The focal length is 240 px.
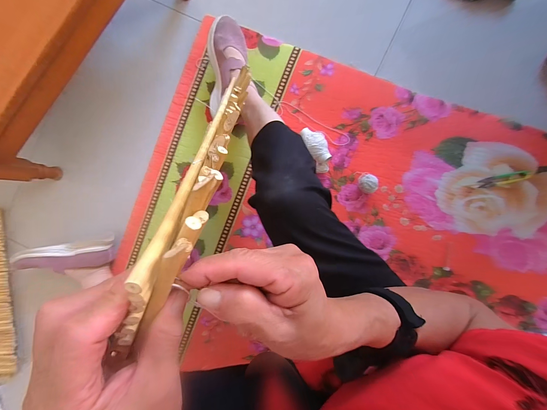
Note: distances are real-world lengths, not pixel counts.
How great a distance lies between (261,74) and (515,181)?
849 mm

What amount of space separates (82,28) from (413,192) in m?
0.893

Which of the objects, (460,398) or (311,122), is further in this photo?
(311,122)

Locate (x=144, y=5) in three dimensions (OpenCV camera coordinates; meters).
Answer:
(-0.357, -0.553, 0.669)

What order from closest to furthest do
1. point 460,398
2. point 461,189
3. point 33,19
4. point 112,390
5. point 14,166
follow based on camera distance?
1. point 112,390
2. point 460,398
3. point 33,19
4. point 14,166
5. point 461,189

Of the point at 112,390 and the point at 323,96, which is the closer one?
the point at 112,390

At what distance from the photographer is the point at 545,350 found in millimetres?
215

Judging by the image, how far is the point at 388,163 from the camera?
2.270 feet

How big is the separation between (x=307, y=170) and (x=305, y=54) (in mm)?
471

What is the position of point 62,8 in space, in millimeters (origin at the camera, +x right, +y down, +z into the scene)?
(-406, -378, 465)

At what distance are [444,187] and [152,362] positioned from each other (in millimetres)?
812

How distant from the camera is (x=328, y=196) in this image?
359mm

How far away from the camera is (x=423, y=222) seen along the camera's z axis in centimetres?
70.8

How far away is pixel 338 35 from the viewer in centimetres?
70.2

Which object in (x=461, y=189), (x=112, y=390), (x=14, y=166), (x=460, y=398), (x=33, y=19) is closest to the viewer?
(x=112, y=390)

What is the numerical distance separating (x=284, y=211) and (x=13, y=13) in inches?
26.40

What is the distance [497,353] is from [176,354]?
0.288 metres

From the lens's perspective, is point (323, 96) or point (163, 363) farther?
point (323, 96)

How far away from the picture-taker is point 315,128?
666 mm

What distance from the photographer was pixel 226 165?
68.4 centimetres

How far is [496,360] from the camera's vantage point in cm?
22.4

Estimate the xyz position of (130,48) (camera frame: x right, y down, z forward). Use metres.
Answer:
(-0.416, -0.456, 0.705)

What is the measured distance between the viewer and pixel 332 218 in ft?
1.122
